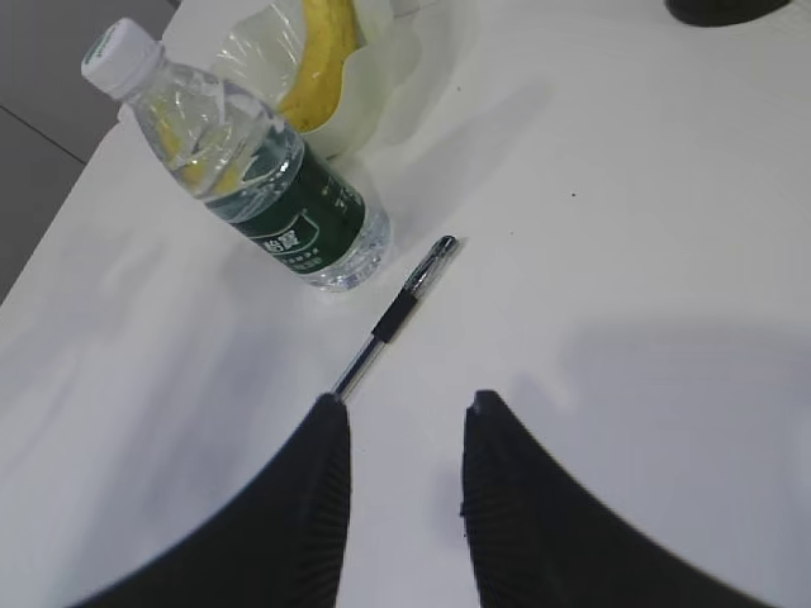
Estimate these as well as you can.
Prompt: I'm about to grab the bottle @ (268, 177). How wide is it? Report lengths in inches. A rough figure will do.
Response: 2

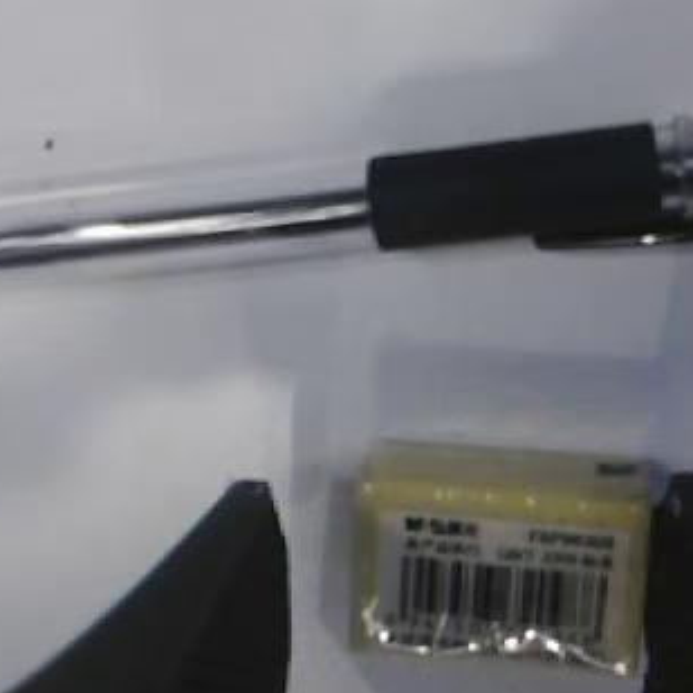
Prompt: I'm about to grab the small rectangular eraser @ (501, 557). How wide is it? Report lengths in inches. A rough figure will do.
Response: 1

